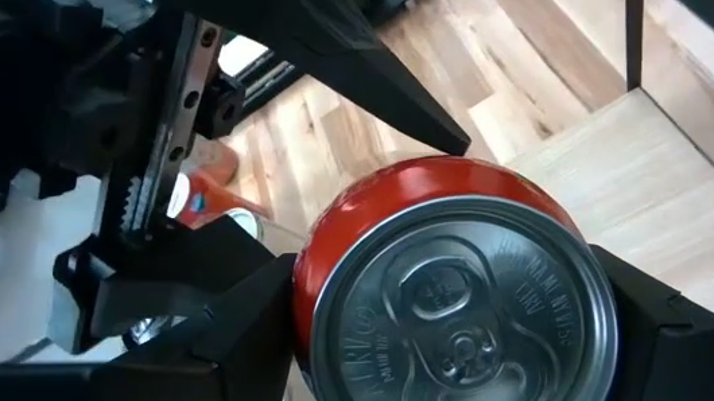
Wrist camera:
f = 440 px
Depth reading at the spot at (62, 205)? Roughly is fine. -> Roughly 2.70 m from the viewpoint.
Depth reading at the spot at (196, 244)? Roughly is fine. -> Roughly 0.16 m from the viewpoint.
Depth reading at the spot at (315, 280)? Roughly is fine. -> Roughly 0.08 m from the viewpoint.
Depth reading at the spot at (212, 291)? Roughly is fine. -> Roughly 0.15 m from the viewpoint.
Depth reading at the spot at (99, 100)? Roughly is fine. -> Roughly 0.13 m from the viewpoint.
Depth reading at the spot at (534, 217)? Roughly is fine. -> Roughly 0.07 m from the viewpoint.
